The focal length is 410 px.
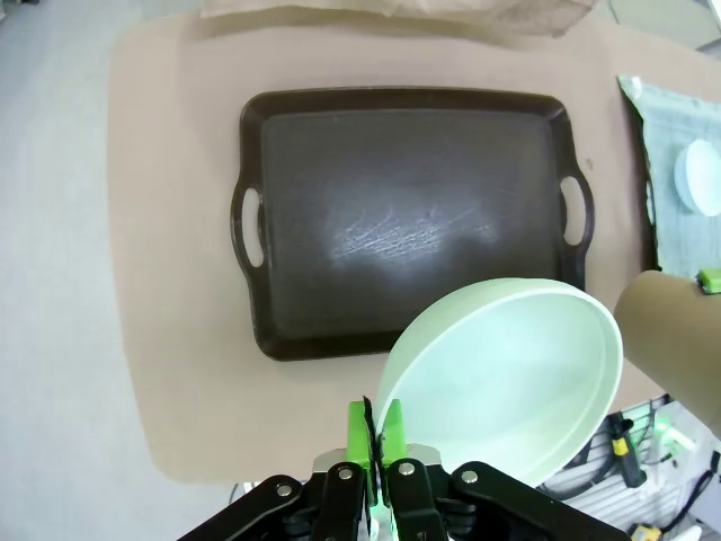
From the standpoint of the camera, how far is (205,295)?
430mm

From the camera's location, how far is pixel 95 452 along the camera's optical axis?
3.611 ft

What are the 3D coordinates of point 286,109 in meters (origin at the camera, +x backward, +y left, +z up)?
(-0.427, 0.075, 0.189)

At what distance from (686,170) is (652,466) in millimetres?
632

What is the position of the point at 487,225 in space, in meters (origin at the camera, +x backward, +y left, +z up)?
(-0.487, -0.165, 0.066)

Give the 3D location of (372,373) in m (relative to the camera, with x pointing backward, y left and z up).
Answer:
(-0.476, -0.021, -0.112)

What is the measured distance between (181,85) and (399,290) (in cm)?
34.9

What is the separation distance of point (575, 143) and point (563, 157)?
0.042 metres

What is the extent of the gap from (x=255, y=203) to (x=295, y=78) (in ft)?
0.501

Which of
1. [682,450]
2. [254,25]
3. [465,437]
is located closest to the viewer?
[465,437]

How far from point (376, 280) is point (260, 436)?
0.232m

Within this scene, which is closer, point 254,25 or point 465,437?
point 465,437

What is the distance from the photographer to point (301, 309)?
1.478 feet

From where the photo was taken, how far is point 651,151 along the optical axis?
18.48 inches

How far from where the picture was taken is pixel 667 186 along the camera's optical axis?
0.473 metres

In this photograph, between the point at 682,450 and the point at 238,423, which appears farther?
the point at 682,450

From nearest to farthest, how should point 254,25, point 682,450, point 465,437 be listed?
point 465,437 → point 254,25 → point 682,450

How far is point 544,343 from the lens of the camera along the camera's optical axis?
0.191m

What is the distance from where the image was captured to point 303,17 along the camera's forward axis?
16.60 inches

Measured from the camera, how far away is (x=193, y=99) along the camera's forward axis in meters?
0.407

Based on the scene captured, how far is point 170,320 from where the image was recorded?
16.72 inches
